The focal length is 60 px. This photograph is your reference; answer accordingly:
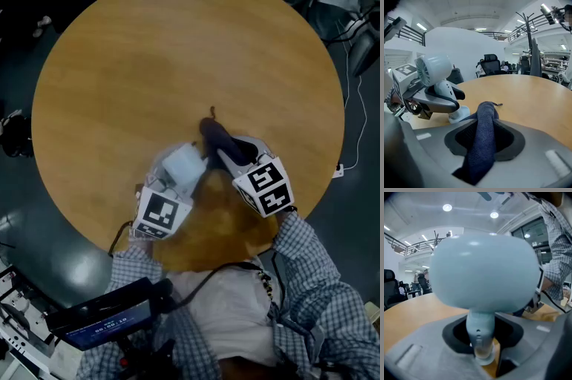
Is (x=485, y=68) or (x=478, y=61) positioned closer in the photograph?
(x=485, y=68)

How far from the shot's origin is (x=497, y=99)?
20.3 cm

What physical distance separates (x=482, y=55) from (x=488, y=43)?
667 millimetres

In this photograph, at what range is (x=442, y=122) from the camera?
16.4 centimetres

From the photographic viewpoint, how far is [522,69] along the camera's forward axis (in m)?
1.374

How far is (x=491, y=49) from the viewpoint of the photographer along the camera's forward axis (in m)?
2.110

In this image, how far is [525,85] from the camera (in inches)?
9.05

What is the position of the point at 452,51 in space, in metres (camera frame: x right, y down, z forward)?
(-1.135, -1.770, 1.927)

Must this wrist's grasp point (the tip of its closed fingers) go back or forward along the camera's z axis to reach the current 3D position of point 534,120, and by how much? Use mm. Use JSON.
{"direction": "back", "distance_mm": 28}

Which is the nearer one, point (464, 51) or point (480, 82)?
point (480, 82)

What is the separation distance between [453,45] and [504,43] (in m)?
3.474

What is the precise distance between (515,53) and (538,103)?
6307mm

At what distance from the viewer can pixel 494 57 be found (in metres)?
1.055

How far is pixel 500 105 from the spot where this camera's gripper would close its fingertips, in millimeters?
84

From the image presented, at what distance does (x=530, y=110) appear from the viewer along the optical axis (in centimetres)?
10.7

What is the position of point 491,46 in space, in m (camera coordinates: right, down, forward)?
(0.567, -2.252, 2.042)

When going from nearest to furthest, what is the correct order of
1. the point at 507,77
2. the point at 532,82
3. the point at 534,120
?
1. the point at 534,120
2. the point at 532,82
3. the point at 507,77

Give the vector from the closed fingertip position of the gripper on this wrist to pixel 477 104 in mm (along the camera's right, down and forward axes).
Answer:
(-11, -11, 96)

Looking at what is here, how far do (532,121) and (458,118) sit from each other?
177mm

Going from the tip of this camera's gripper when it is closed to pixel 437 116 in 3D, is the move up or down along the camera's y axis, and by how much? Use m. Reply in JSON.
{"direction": "down", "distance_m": 0.039}

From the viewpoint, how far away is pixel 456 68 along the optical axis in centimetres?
179.1

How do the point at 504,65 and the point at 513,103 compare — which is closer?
the point at 513,103

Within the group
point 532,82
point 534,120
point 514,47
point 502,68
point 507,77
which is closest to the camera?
point 534,120

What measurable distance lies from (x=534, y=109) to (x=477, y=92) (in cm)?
24.9

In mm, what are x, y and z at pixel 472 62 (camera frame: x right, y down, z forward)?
(-281, -1372, 2256)

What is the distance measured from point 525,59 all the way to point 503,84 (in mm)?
1903

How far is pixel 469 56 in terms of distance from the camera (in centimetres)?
214.9
